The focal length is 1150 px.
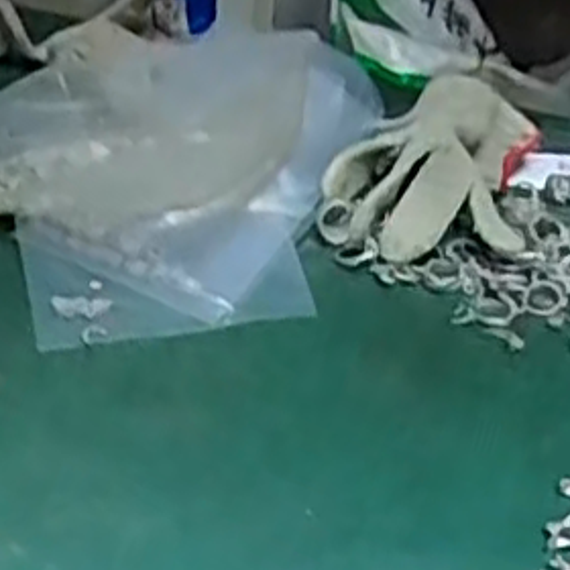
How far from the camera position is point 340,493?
50.5 centimetres

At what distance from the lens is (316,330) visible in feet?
2.008

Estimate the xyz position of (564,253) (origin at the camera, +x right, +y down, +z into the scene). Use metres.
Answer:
(0.159, -0.017, 0.673)

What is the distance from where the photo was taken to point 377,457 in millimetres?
526

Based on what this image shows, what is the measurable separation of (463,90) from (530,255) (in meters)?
0.140

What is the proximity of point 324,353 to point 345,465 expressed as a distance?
8.9cm

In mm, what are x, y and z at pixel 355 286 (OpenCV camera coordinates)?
(39, 1, 650)

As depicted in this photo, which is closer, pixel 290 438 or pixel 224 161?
pixel 290 438

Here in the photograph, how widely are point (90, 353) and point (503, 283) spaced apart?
0.229m

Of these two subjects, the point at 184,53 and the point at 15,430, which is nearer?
the point at 15,430

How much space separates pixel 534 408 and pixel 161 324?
19.6cm

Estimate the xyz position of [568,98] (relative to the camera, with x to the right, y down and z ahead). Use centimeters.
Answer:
(44.4, -29.0, 187.8)

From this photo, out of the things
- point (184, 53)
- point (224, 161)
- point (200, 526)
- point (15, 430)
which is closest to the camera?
point (200, 526)

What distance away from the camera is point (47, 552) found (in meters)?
0.463

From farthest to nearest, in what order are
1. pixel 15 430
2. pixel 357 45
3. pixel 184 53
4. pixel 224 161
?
pixel 357 45 → pixel 184 53 → pixel 224 161 → pixel 15 430

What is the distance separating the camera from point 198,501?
1.615 ft

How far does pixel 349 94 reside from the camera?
28.73 inches

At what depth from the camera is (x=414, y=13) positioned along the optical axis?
186.8cm

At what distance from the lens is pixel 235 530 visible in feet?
1.576

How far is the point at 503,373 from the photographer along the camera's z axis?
23.24 inches

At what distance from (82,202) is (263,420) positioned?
0.600 feet

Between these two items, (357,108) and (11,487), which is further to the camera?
(357,108)

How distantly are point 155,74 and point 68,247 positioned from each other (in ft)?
0.575
